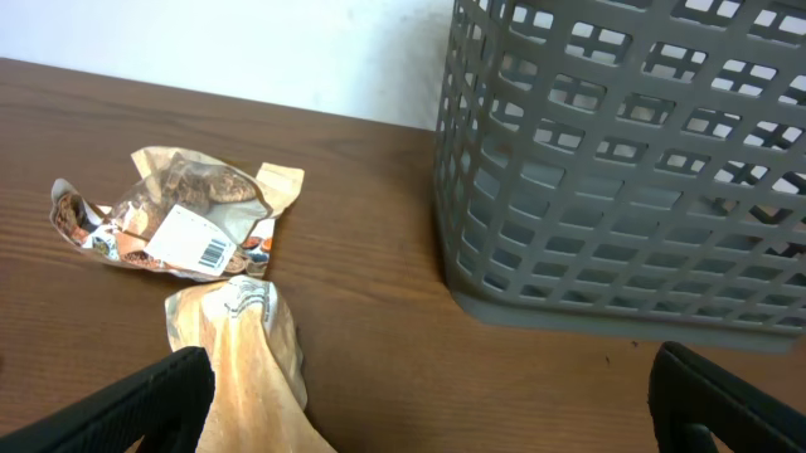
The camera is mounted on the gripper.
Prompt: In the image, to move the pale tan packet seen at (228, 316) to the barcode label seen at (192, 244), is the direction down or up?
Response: up

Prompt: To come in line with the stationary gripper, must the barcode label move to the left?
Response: no

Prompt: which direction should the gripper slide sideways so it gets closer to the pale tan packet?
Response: left

